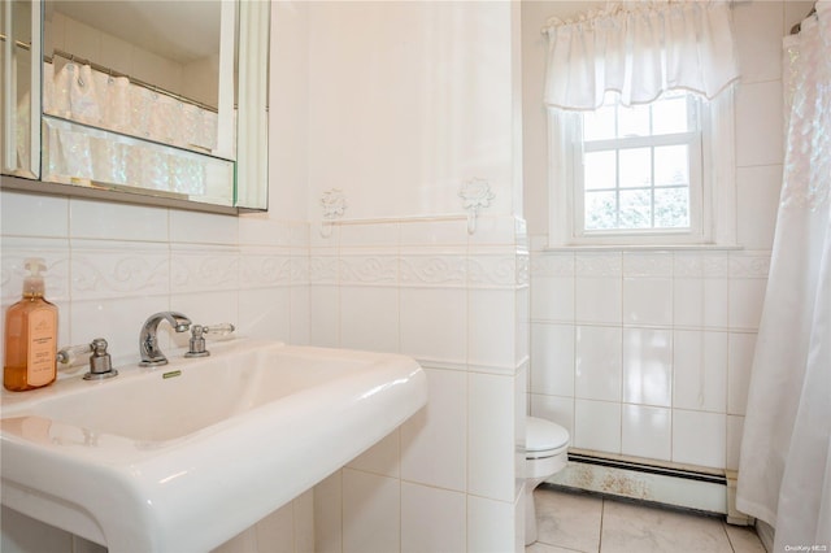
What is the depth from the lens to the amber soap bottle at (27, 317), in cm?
67.1
